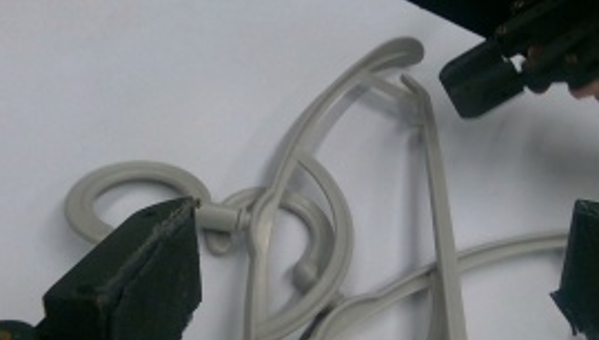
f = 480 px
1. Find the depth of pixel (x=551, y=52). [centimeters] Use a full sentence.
The range from the camera to pixel (x=551, y=52) is 25.5 cm.
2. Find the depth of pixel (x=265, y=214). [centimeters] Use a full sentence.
The range from the camera to pixel (x=265, y=214) is 24.3 cm.
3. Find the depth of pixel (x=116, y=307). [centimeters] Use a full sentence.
The range from the camera to pixel (x=116, y=307) is 6.8 cm.
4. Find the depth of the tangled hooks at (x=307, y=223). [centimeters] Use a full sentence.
The range from the camera to the tangled hooks at (x=307, y=223) is 26.3 cm.
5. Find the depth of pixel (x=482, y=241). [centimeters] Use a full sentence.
The range from the camera to pixel (x=482, y=241) is 28.4 cm.
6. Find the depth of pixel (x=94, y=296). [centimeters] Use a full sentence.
The range from the camera to pixel (x=94, y=296) is 6.6 cm.
